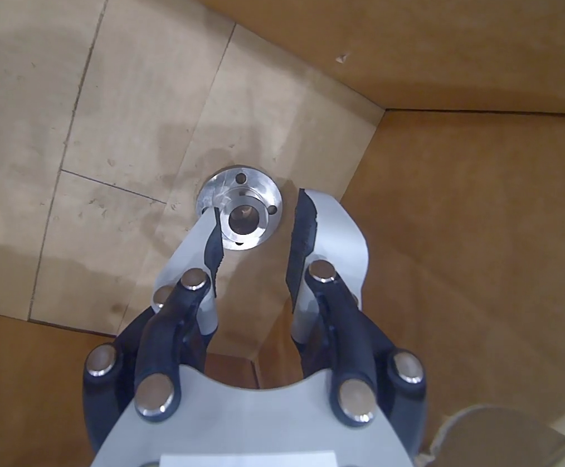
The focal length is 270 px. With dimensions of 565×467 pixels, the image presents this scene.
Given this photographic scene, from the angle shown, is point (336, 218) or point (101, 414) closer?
point (101, 414)

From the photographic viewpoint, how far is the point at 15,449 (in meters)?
0.12

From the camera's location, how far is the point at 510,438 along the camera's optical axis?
0.09 metres

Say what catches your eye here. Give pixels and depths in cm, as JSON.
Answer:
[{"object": "flange", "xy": [238, 179], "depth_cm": 16.2}]

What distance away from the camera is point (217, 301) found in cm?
20.2

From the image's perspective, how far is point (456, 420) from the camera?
10.0cm

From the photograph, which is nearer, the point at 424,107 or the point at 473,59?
the point at 473,59

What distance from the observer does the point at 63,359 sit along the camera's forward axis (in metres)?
0.16

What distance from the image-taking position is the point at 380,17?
3.22 inches

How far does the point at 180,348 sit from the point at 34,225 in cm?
14.5

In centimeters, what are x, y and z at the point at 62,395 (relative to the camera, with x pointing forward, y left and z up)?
(14.6, 12.8, -9.6)

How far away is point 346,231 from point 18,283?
0.20m

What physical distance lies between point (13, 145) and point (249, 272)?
0.16 meters

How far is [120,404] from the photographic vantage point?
61 millimetres

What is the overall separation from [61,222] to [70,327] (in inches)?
3.15

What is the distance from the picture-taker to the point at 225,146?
0.514 ft

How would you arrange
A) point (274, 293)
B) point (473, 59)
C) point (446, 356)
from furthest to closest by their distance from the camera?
point (274, 293)
point (446, 356)
point (473, 59)

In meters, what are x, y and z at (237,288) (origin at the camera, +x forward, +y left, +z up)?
(0.202, 0.035, -0.041)
